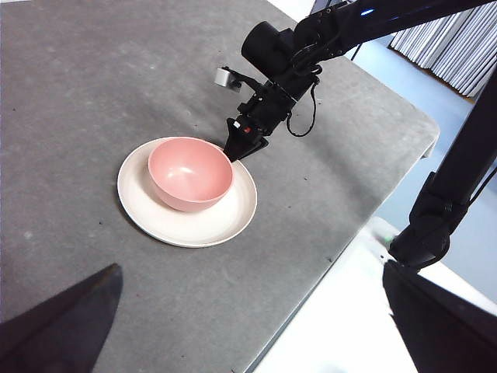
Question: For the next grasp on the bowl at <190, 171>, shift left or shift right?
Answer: Left!

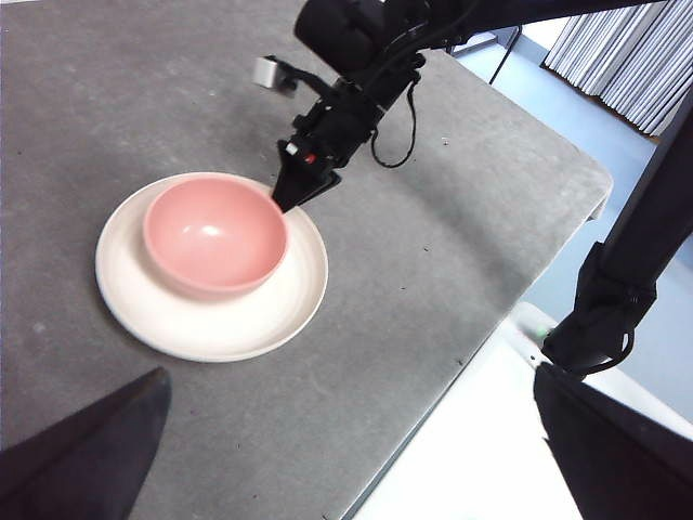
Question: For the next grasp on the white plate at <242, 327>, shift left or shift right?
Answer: Left!

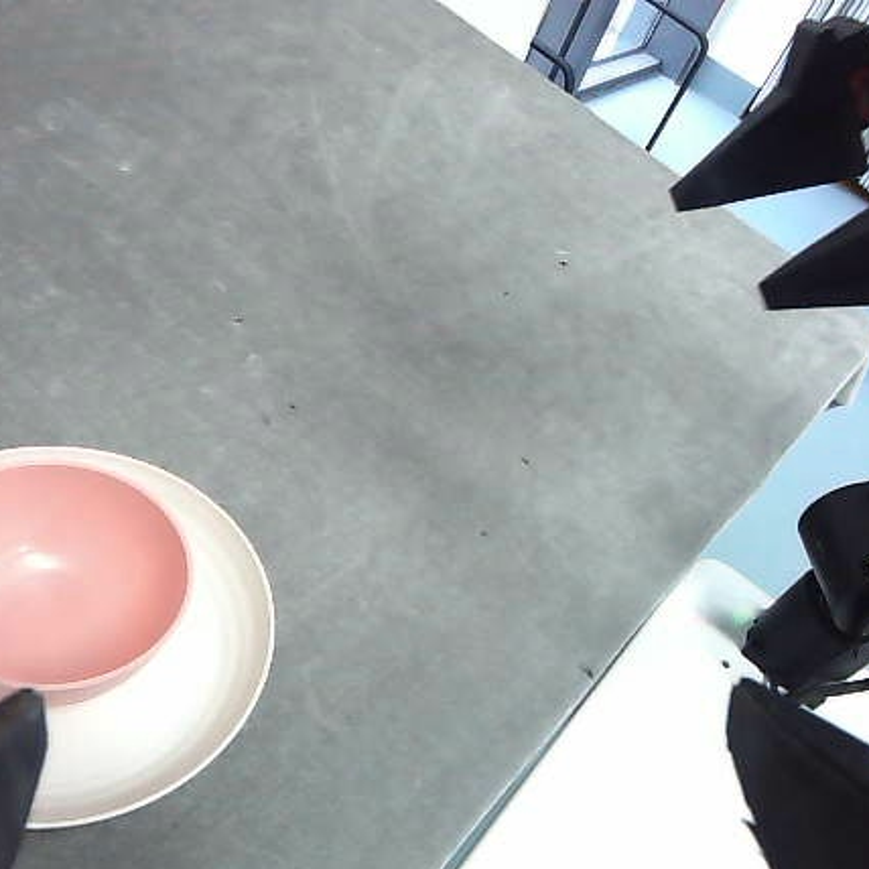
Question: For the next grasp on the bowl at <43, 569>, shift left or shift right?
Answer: Left!

